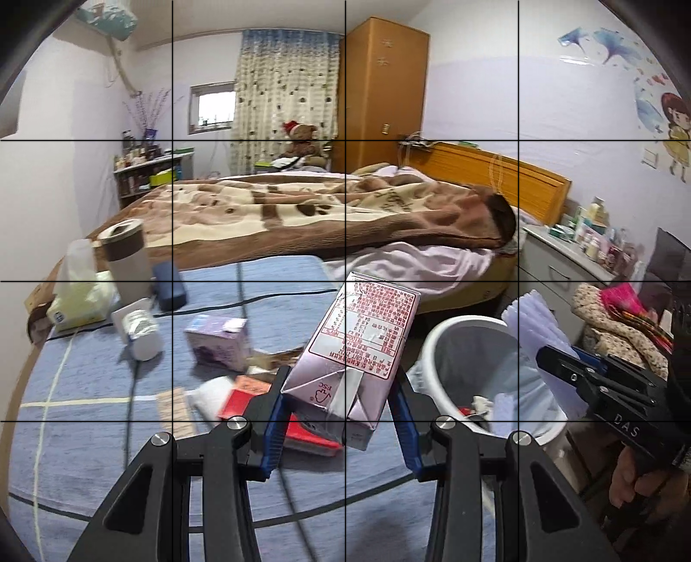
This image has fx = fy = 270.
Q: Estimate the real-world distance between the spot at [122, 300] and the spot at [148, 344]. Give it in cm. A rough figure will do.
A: 17 centimeters
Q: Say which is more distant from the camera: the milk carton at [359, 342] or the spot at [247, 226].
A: The spot at [247, 226]
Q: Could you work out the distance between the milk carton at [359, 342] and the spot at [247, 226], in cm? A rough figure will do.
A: 81 centimeters
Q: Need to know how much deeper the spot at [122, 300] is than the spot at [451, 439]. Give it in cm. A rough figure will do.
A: 28 centimeters
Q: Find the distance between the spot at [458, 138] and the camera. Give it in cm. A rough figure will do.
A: 152 centimeters
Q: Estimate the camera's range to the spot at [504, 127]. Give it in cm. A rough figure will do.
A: 113 centimeters
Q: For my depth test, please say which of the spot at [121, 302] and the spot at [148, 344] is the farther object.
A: The spot at [121, 302]
